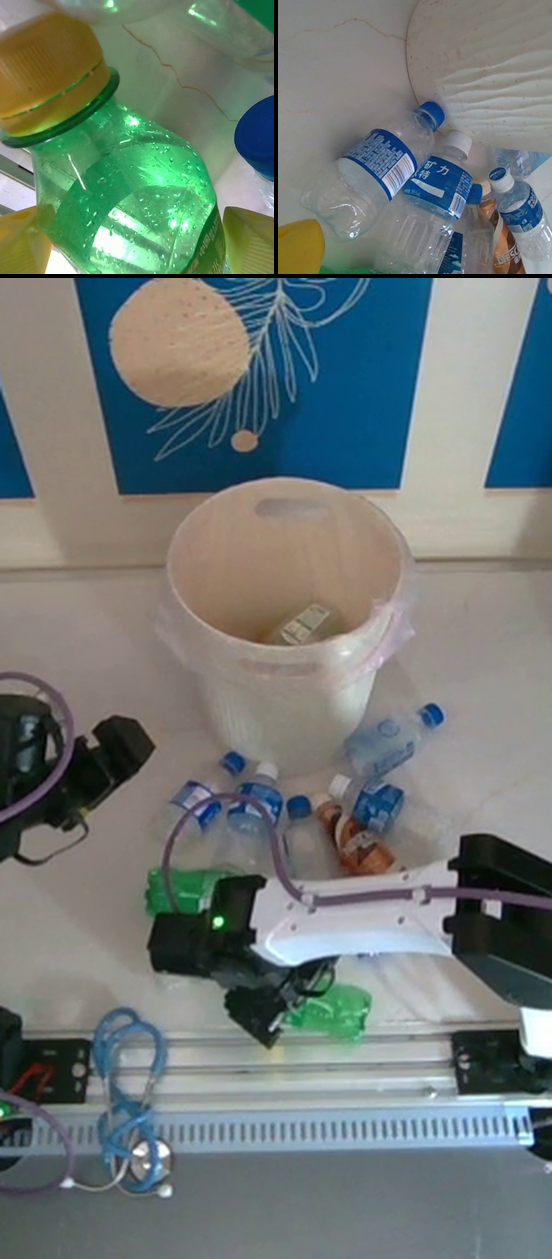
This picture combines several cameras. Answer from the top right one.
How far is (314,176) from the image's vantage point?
25.0cm

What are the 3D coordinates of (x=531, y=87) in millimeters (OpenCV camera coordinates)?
(89, -38, 204)

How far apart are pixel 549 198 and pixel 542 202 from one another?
0.03 metres

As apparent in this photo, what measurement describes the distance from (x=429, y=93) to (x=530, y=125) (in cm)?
11.6

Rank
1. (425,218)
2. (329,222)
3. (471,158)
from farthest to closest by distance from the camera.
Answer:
1. (471,158)
2. (425,218)
3. (329,222)

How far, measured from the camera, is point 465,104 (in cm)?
26.9

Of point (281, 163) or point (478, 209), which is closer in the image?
point (281, 163)

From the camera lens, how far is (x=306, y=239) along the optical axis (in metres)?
0.09

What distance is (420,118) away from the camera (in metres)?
0.28

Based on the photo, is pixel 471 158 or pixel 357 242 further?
pixel 471 158

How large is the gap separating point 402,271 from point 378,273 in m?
0.02

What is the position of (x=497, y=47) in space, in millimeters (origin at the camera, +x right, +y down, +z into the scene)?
(65, -71, 212)

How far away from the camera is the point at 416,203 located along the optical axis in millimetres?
274

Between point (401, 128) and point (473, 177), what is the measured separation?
0.17 m

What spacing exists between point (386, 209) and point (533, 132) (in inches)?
6.59

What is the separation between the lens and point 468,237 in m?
0.31

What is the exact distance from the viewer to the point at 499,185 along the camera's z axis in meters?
0.36

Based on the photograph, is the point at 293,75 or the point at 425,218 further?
the point at 425,218

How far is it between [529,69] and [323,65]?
0.18 meters

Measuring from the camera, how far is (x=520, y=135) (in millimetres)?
252

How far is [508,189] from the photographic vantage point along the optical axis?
362 mm

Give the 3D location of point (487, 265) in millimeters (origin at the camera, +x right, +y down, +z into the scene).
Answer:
(87, 154, 325)

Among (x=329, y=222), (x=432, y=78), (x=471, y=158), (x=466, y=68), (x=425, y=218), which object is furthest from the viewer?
(x=471, y=158)
